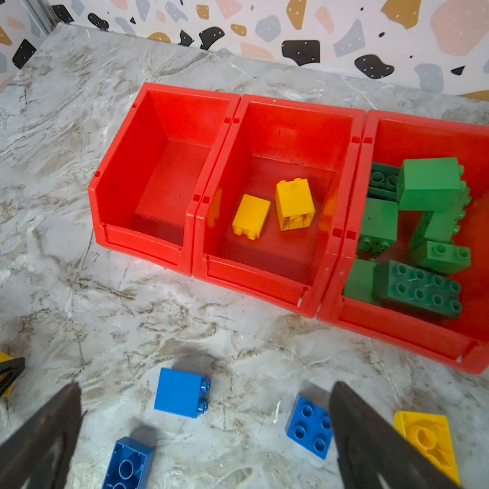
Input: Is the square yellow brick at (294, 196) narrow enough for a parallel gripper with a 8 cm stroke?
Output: yes
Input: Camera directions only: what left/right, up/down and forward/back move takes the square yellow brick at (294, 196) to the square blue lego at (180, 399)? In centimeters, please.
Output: 11.4 cm to the left / 17.2 cm down / 4.6 cm back
